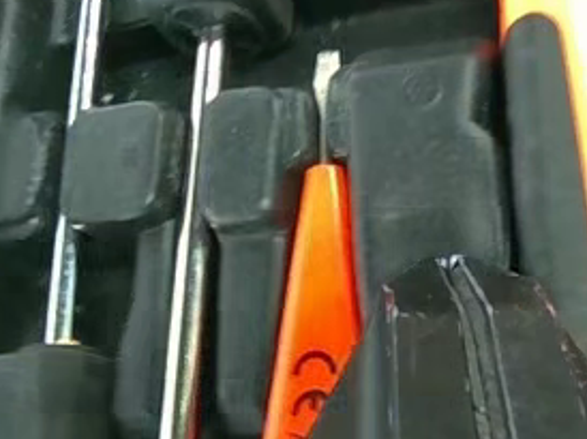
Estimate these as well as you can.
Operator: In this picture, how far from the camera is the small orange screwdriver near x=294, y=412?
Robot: About 10.7 cm
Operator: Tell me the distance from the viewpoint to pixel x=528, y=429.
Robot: About 6.4 cm
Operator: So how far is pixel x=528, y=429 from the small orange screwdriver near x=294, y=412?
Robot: About 4.7 cm
